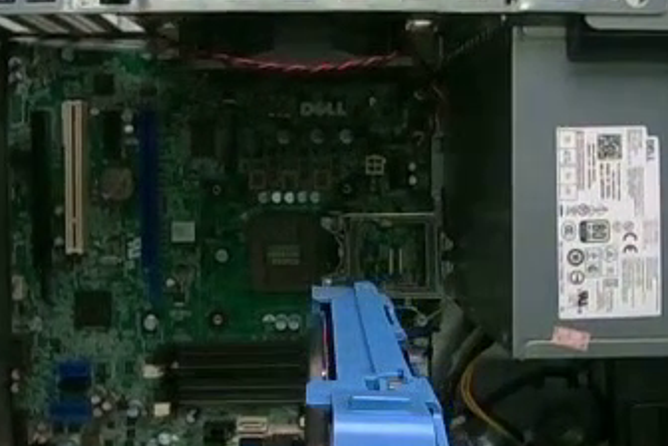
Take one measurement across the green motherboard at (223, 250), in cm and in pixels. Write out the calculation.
Physical size ≈ 24.5 cm
Edges: (12, 250), (440, 250)
Apparent size = 440 − 12 = 428 px
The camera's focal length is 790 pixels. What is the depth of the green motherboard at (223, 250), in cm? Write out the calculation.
Distance = focal length × physical size / apparent size = 790 × 24.5 / 428 = 45.2 cm
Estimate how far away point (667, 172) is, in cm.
31.9
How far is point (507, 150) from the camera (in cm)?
32.4
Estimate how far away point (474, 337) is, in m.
0.452
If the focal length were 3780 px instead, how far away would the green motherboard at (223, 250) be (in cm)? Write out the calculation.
Distance = focal length × physical size / apparent size = 3780 × 24.5 / 428 = 216.4 cm
